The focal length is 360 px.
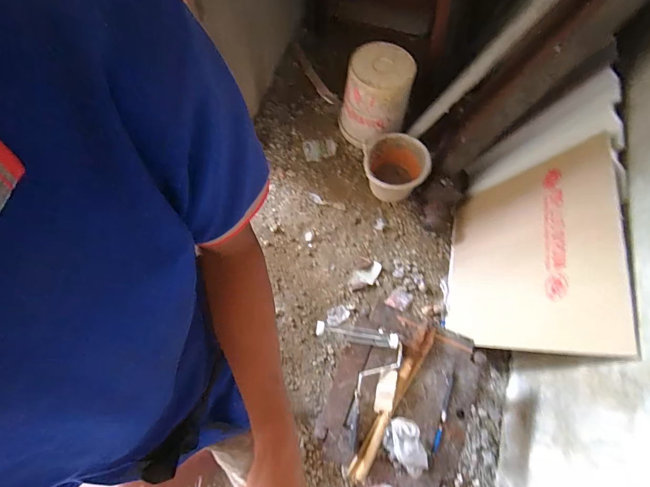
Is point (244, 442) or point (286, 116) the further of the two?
point (286, 116)

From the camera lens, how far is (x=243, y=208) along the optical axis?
320mm

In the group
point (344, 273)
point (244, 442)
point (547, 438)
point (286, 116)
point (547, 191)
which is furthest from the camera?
point (286, 116)

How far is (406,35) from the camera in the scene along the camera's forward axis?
2102 mm

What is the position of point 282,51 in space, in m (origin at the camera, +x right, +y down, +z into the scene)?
(-0.212, -0.968, 1.834)

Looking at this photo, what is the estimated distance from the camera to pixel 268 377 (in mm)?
404

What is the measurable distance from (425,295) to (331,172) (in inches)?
27.70

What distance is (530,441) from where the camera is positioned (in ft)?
3.623

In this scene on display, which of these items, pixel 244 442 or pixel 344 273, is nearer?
pixel 244 442

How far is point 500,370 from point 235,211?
1.400 metres

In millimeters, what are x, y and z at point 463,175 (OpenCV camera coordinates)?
(705, -349, 1850)

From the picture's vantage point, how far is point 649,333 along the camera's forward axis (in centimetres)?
78.2

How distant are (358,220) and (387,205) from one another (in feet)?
0.506

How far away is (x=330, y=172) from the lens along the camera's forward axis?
1.710 m

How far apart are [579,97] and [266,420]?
4.688 ft

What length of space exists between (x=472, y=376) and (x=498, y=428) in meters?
0.399

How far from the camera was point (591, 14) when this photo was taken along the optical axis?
103.2cm

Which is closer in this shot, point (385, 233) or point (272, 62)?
point (385, 233)

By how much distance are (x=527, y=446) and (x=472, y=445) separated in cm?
22.6

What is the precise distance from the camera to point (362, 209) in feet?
5.334

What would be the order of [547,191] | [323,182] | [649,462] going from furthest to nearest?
[323,182]
[547,191]
[649,462]

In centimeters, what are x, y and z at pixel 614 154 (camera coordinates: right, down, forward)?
(82.3, -25.4, 103.6)

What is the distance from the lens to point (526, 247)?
4.220ft
